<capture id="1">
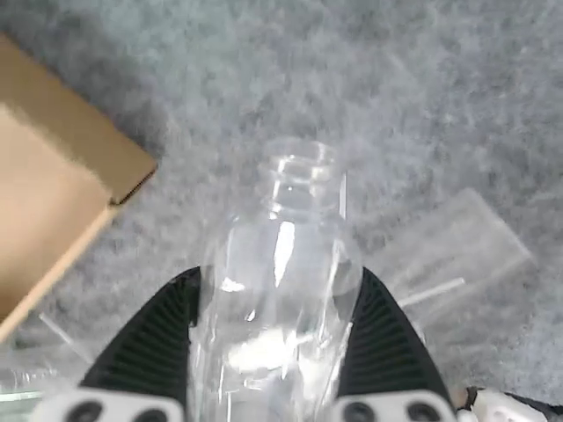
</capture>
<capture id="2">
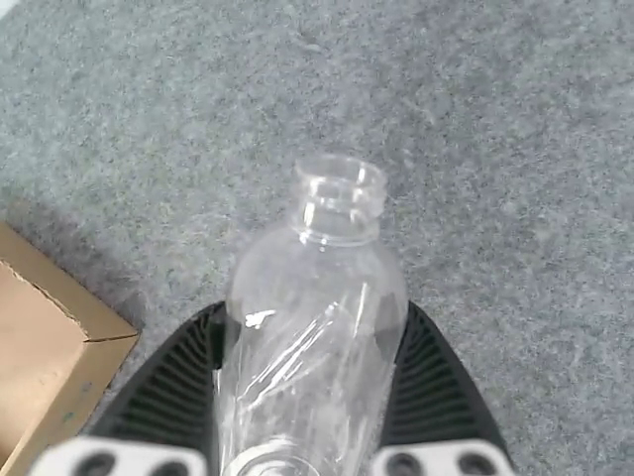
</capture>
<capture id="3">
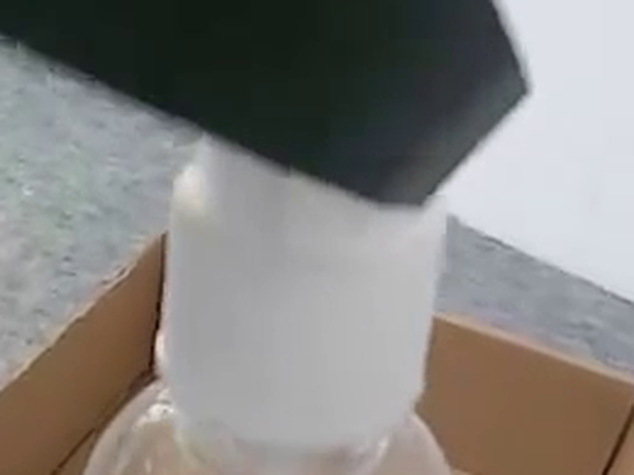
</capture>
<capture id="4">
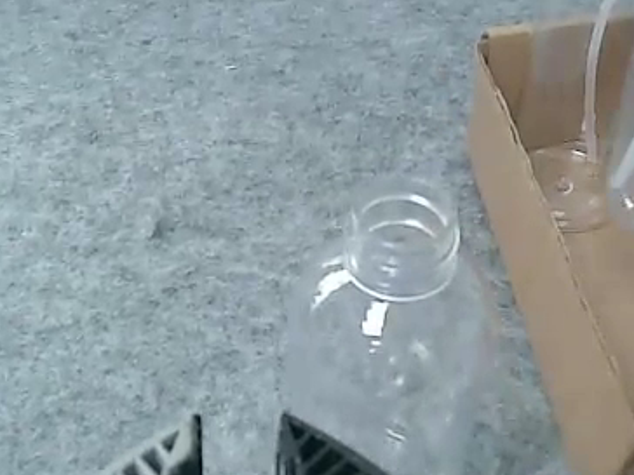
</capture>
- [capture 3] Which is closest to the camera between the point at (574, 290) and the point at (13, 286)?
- The point at (13, 286), by the look of it.
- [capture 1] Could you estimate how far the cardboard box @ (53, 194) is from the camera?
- Depth: 20 cm.
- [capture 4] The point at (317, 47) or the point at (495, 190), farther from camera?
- Probably the point at (317, 47).
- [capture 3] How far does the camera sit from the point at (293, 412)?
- The camera is 9 cm from the point at (293, 412).
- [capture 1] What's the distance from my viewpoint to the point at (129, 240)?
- That's 22 cm.
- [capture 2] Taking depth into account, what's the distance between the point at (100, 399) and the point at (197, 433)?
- 27 cm or so.
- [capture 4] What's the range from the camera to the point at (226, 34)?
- Its depth is about 41 cm.
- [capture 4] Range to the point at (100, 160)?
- Somewhere near 36 cm.
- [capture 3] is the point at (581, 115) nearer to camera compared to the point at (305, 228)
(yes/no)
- No
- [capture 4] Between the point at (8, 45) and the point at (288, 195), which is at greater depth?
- The point at (8, 45) lies farther out.
